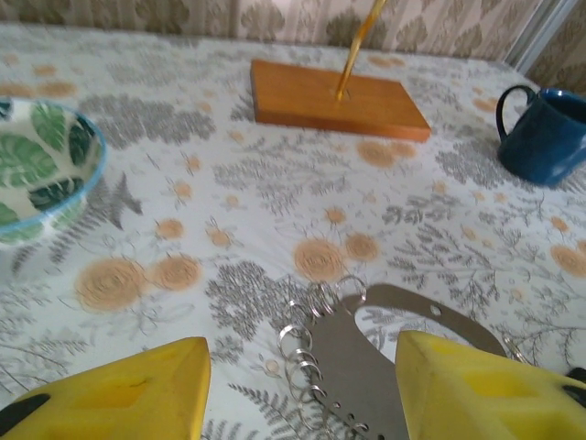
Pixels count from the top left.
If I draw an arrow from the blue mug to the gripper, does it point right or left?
left
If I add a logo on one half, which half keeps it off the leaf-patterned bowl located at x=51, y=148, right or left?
right
